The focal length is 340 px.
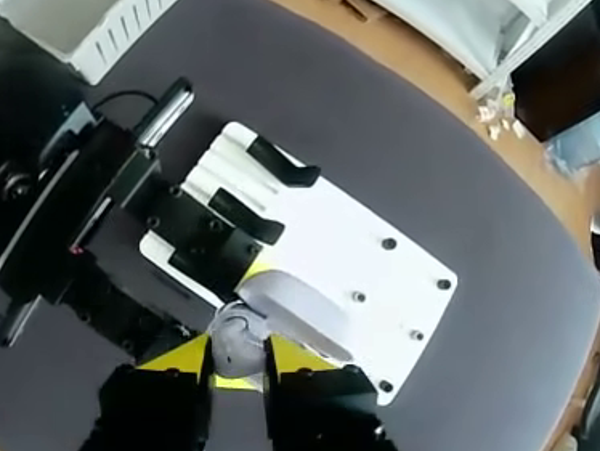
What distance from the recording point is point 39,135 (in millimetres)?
73

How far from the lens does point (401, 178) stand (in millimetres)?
356

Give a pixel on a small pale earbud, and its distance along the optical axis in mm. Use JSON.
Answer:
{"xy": [235, 331], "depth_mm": 102}

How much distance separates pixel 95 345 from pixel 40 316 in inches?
2.66

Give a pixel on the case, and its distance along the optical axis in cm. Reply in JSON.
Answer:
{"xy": [300, 307], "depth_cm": 10.6}

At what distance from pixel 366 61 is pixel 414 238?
0.707 feet

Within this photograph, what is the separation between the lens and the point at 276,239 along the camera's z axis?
281mm

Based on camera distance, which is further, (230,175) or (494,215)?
(494,215)

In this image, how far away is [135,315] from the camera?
111 mm

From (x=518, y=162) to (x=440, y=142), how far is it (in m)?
1.291

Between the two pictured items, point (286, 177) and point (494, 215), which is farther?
point (494, 215)

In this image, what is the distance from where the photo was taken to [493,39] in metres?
1.249

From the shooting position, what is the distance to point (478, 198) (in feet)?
1.233

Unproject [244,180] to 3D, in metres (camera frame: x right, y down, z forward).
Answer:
(-0.052, -0.043, 0.316)

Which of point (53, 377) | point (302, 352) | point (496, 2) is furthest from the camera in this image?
point (496, 2)

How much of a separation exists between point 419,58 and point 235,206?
1371 millimetres

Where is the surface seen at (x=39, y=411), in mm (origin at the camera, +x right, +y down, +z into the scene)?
(-265, 204, 238)

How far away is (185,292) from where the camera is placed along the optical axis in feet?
0.967

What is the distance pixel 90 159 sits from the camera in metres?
0.101

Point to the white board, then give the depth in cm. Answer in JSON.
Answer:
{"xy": [374, 264], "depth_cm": 33.0}
